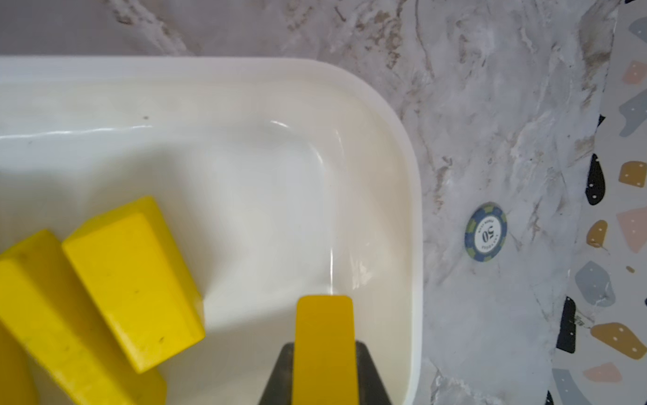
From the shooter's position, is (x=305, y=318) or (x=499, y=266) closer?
(x=305, y=318)

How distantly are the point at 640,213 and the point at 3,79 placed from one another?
421mm

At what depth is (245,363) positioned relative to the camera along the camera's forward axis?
0.577ft

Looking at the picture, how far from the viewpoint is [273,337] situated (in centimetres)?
17.9

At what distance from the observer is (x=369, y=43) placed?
0.551ft

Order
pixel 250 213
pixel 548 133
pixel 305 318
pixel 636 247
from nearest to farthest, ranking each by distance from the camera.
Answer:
pixel 305 318
pixel 250 213
pixel 548 133
pixel 636 247

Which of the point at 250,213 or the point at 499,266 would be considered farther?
the point at 499,266

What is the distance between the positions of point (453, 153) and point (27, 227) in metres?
0.224

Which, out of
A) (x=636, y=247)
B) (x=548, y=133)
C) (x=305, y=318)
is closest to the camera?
(x=305, y=318)

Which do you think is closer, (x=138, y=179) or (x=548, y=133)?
(x=138, y=179)

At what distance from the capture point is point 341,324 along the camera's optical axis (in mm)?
78

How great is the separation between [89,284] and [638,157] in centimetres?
41.3

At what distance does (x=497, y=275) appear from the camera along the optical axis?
25.0 cm

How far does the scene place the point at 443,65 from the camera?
0.622 feet

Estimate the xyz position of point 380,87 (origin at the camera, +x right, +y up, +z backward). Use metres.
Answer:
(0.033, 0.062, -0.176)

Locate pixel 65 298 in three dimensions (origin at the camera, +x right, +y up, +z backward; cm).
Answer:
(-9.4, -3.2, -11.7)

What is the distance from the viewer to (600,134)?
1.007 feet

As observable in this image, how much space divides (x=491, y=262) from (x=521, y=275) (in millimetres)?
41

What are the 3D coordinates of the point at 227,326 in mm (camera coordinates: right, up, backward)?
(-50, -60, -168)

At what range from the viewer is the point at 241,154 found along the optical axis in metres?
0.152

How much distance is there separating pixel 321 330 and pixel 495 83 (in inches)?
8.08

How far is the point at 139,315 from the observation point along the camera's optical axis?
0.404 feet

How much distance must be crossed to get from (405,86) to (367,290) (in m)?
0.110
